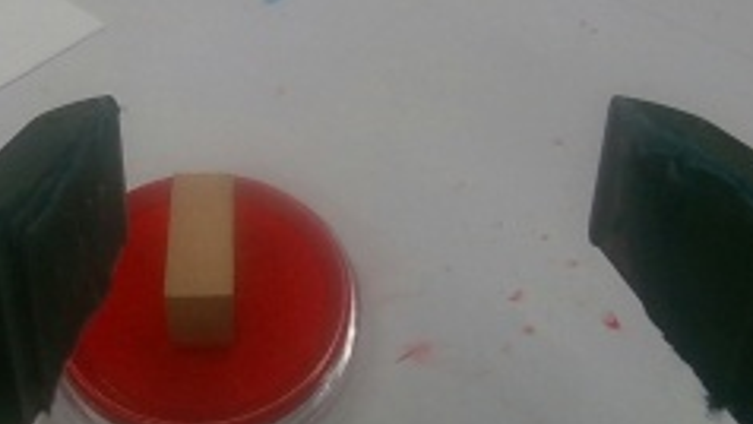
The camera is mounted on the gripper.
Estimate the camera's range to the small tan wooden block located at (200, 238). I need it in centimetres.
It's roughly 15.7 centimetres from the lens.
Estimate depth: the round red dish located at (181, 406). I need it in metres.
Approximately 0.152 metres.
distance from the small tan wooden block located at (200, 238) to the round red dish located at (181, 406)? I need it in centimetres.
Estimated: 3.7 centimetres.
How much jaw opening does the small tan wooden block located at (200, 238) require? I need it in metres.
0.014 metres or so.
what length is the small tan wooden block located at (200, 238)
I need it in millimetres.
40 millimetres, roughly.
